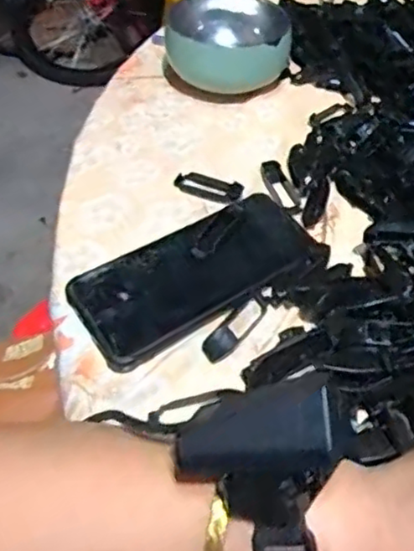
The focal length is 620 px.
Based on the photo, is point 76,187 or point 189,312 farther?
point 76,187

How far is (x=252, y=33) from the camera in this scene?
60.0 cm

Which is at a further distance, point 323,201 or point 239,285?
point 323,201

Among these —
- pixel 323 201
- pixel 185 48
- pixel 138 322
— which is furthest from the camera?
pixel 185 48

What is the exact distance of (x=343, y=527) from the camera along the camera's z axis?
0.907 feet

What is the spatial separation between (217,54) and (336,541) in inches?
16.07

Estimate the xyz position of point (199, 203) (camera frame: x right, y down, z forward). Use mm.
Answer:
(-5, -57, 496)

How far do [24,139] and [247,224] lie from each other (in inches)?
56.94

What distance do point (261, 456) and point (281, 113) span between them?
381 mm

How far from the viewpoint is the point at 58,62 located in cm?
204.1

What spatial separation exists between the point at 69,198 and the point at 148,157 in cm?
7.5

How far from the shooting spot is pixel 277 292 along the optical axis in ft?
1.444

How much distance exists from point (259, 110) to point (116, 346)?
27.7cm

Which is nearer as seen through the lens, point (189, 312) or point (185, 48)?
point (189, 312)

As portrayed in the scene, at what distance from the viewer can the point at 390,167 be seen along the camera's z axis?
494 mm

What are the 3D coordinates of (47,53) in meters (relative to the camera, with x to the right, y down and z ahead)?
(-0.523, -0.725, 2.018)

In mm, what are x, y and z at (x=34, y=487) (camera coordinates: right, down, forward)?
(-73, 90, 321)

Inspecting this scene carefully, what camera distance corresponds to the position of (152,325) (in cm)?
41.9

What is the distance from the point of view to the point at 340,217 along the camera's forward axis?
0.487 m

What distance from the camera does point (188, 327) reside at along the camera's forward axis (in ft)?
1.373

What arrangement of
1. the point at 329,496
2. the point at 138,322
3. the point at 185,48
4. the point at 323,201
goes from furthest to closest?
the point at 185,48, the point at 323,201, the point at 138,322, the point at 329,496

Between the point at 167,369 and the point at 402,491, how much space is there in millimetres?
172

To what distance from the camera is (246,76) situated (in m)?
0.562
